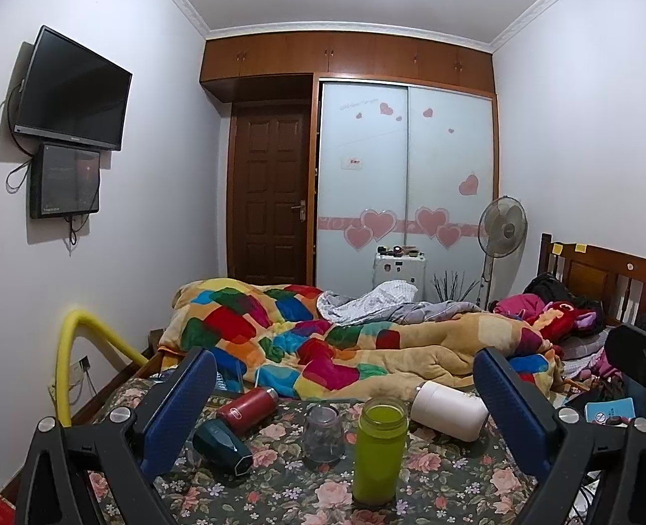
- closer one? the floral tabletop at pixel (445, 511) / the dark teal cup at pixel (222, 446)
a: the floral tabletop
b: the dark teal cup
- a
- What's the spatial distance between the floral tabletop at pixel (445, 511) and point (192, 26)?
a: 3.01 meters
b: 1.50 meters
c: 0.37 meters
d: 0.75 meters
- a
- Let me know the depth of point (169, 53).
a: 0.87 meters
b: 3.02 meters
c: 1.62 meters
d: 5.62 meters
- c
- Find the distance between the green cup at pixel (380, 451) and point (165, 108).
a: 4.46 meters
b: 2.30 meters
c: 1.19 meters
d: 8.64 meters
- b
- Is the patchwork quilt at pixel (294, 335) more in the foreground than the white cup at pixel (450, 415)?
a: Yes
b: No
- b
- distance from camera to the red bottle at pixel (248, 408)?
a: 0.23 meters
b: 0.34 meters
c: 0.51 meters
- c
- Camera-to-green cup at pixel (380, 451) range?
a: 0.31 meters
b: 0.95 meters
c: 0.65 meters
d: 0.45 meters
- a
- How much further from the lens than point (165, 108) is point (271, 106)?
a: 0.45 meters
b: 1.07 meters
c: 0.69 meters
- b
